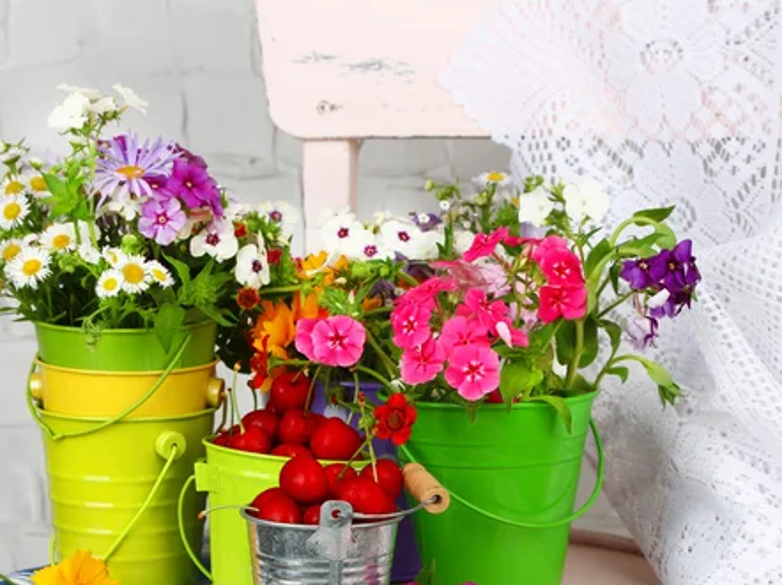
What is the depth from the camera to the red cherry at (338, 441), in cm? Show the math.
Edge pixels: (309, 440), (361, 440)
Real size across the view ≈ 2.6 cm
Size in pixels = 361 - 309 = 52 px
Focal length ≈ 2910 px
Depth = focal length × real size / size in pixels = 2910 × 2.6 / 52 = 145.5 cm
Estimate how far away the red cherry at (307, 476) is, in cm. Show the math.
Edge pixels: (304, 453), (304, 504)
Real size across the view ≈ 2.4 cm
Size in pixels = 504 - 453 = 51 px
Depth = focal length × real size / size in pixels = 2910 × 2.4 / 51 = 136.9 cm
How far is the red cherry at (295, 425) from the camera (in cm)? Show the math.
Edge pixels: (278, 424), (317, 424)
Real size across the view ≈ 2.0 cm
Size in pixels = 317 - 278 = 39 px
Depth = focal length × real size / size in pixels = 2910 × 2.0 / 39 = 149.2 cm
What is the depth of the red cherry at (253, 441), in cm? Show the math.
Edge pixels: (231, 440), (271, 445)
Real size across the view ≈ 2.1 cm
Size in pixels = √((271 - 231)² + (445 - 440)²) = 40 px
Depth = focal length × real size / size in pixels = 2910 × 2.1 / 40 = 152.8 cm
